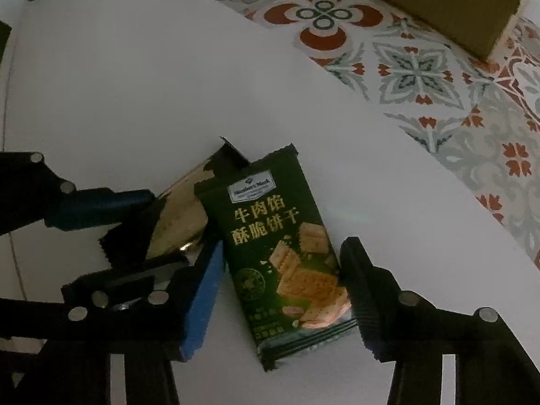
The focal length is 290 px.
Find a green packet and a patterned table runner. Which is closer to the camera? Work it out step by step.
Green packet: pixel (282, 262), depth: about 10.8 cm
Patterned table runner: pixel (522, 126), depth: about 15.1 cm
Compare the depths: 10.8 < 15.1
Answer: green packet
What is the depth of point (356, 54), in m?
0.18
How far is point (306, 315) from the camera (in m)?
0.10
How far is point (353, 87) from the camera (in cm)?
17.2
